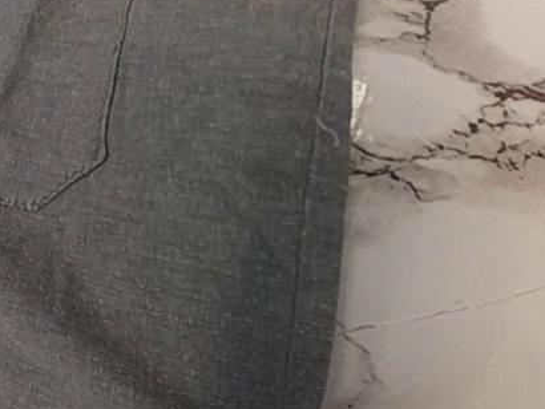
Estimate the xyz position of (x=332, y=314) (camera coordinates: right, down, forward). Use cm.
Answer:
(1.3, 2.4, 9.8)

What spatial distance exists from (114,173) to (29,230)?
2.7cm

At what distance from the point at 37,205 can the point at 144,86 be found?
0.130 feet

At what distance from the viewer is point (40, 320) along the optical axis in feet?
0.329

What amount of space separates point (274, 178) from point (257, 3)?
4.6 cm

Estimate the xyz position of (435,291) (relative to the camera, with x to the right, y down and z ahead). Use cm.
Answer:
(3.6, 1.9, 9.7)

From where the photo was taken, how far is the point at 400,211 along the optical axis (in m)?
0.100

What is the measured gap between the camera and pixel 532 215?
3.85 inches

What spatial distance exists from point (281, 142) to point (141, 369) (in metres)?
0.061

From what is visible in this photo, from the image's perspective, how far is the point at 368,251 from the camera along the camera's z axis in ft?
0.326

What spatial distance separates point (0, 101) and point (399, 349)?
0.397 ft

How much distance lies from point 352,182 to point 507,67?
5.2 cm

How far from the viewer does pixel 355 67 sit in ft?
0.350

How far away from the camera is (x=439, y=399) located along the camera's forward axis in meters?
0.093

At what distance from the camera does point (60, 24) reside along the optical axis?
113 millimetres

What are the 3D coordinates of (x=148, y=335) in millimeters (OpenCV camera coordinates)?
(-28, 29, 98)

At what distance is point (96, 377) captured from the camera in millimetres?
97

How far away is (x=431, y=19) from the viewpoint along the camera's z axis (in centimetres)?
10.8
